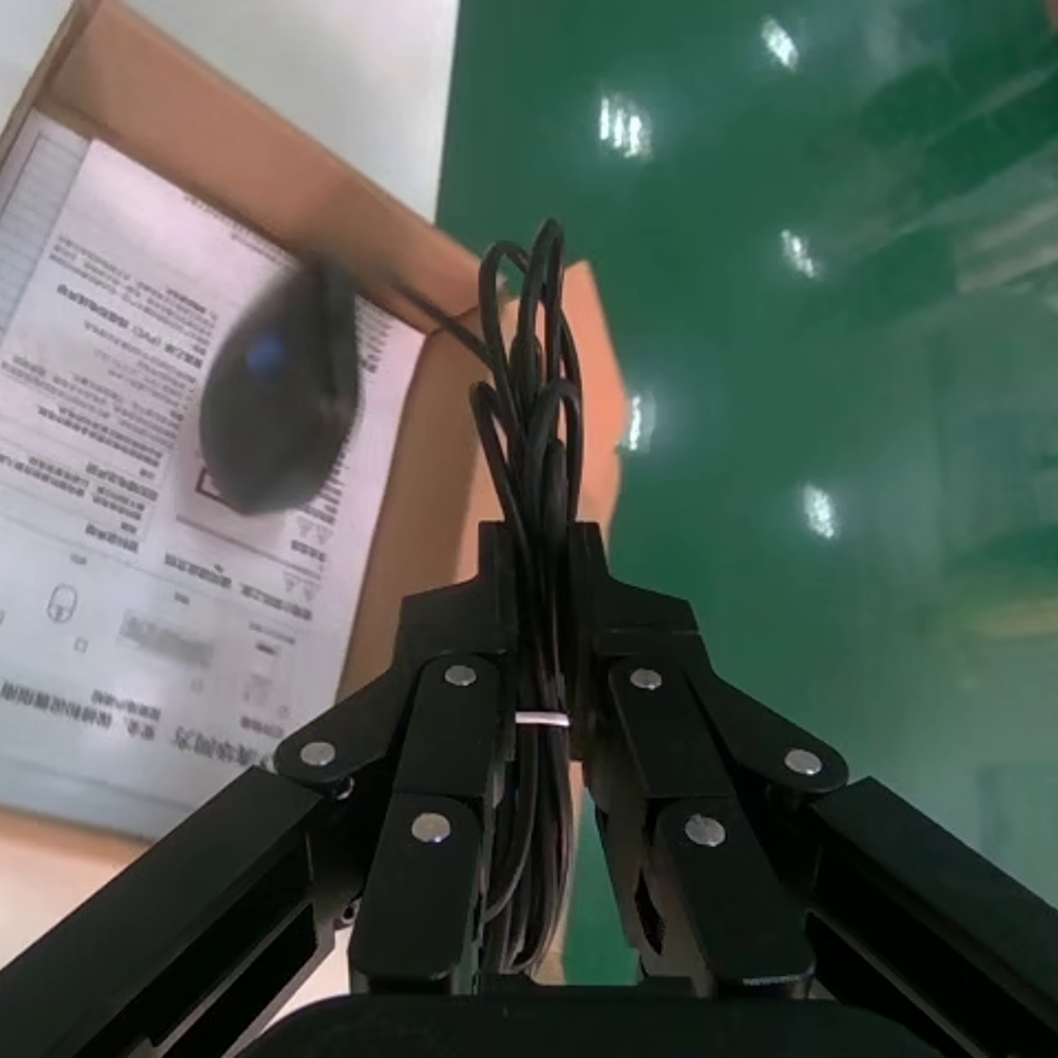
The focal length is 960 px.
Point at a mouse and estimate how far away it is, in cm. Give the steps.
Location: (281, 415)
Edges: (279, 276), (279, 510)
Size in pixels = 510 - 276 = 234 px
True size ~ 8.4 cm
Distance from the camera = focal length * true size / size in pixels = 960 * 8.4 / 234 = 34.5 cm
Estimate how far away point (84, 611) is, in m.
0.287
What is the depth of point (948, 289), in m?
2.309
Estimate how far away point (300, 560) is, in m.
0.333
